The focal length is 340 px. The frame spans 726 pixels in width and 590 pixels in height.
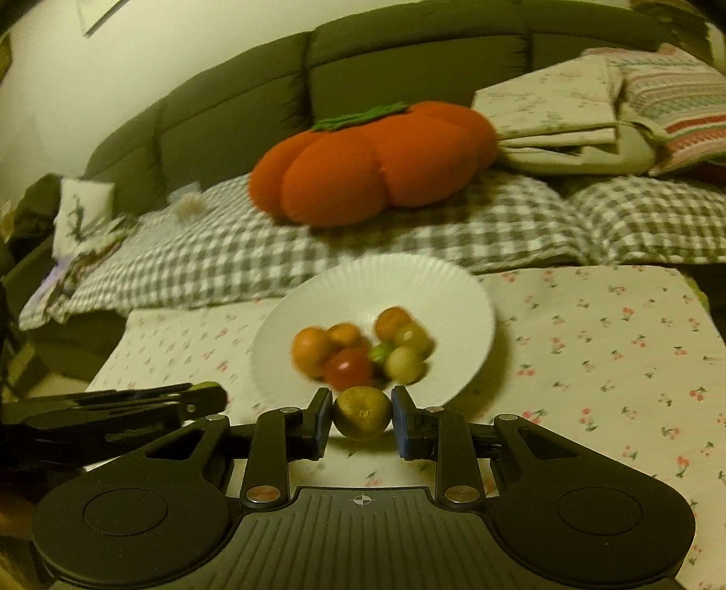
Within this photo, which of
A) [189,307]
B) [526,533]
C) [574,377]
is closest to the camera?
[526,533]

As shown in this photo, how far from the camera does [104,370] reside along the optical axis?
408mm

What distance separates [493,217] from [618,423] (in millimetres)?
264

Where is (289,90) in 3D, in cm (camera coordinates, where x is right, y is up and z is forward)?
(-20.4, 60.8, 76.3)

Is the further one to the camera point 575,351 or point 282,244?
point 282,244

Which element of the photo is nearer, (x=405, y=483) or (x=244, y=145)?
(x=405, y=483)

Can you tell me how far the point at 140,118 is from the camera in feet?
3.05

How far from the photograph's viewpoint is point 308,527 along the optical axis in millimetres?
49

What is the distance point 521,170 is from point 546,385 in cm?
37.1

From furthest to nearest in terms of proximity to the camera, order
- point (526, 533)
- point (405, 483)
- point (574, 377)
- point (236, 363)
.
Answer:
point (236, 363) → point (574, 377) → point (405, 483) → point (526, 533)

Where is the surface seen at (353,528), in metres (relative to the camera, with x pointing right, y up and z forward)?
(-0.002, -0.036, 0.049)

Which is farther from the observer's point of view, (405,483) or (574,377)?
(574,377)

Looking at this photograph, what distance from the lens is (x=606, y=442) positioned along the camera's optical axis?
0.588 ft

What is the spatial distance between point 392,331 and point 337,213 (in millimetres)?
159

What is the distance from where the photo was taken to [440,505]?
56 mm

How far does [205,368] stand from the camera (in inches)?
13.88

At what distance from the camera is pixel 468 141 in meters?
0.34

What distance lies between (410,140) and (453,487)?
360 millimetres

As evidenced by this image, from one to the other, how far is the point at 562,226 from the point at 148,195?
1.22 m

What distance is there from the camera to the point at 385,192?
1.166ft

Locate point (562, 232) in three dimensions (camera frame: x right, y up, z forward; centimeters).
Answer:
(21.9, 9.0, 32.1)

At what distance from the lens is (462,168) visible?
0.34 m

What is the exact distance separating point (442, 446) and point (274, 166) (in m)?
0.41
